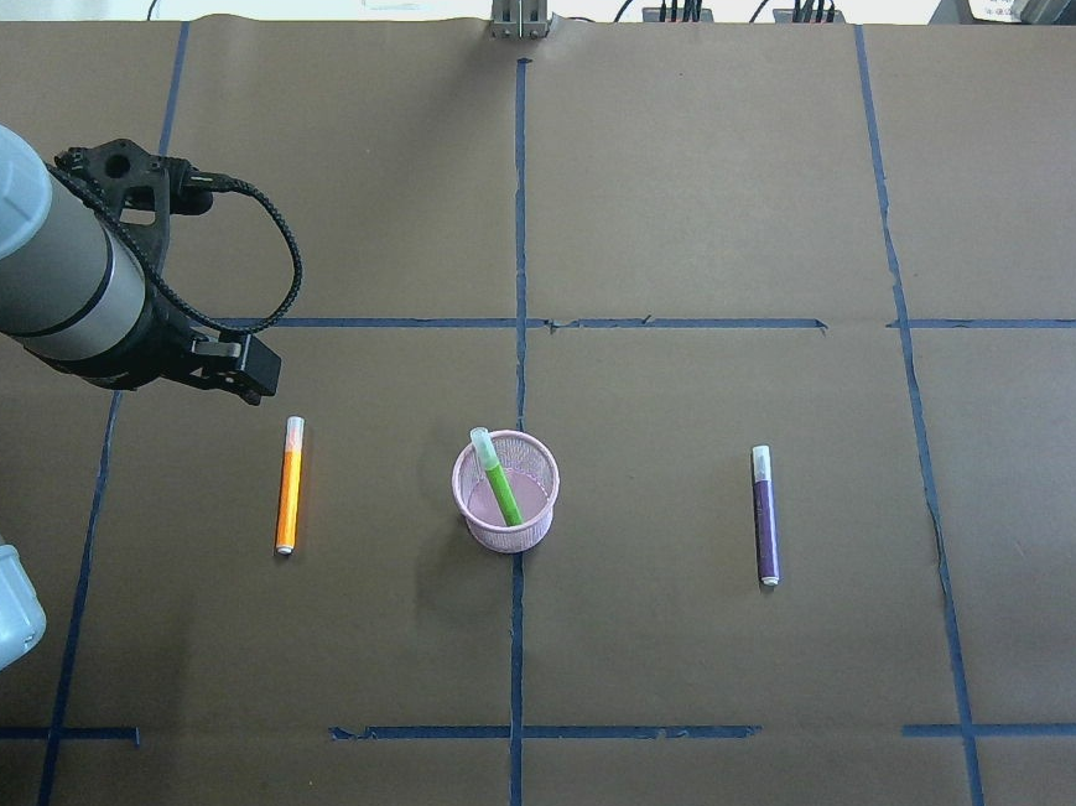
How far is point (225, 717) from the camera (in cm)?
75.9
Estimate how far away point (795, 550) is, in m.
0.818
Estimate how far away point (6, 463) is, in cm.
83.8
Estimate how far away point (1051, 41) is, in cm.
103.0
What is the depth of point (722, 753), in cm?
75.3
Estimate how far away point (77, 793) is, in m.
0.735
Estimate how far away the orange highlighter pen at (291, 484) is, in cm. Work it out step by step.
Endpoints: (284, 554), (298, 415)
Physical span ≈ 13.7 cm
Span in pixels = √((298 − 284)² + (554 − 415)²) = 140 px
Focal length ≈ 870 px
Distance = focal length × physical span / span in pixels = 870 × 13.7 / 140 = 85.1 cm
